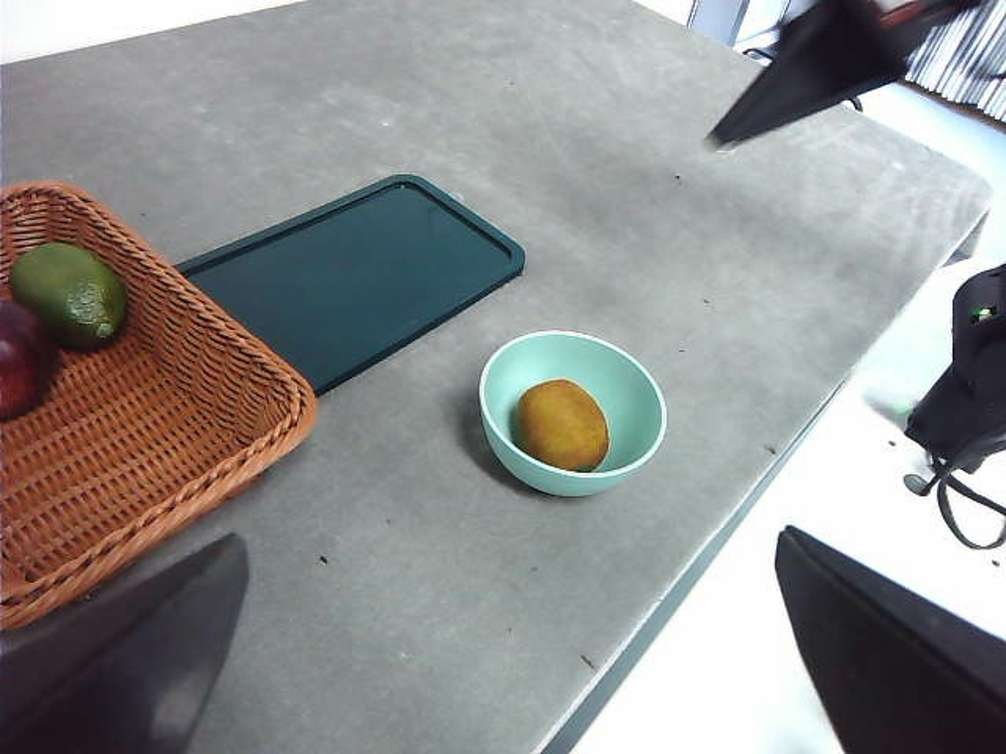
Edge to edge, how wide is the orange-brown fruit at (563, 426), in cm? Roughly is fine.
6
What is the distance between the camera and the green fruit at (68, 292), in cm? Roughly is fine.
43
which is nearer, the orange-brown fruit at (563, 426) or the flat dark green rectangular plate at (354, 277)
orange-brown fruit
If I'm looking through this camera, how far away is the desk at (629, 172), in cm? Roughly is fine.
76
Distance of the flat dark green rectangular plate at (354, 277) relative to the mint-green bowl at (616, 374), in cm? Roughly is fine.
23
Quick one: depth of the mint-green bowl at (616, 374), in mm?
491
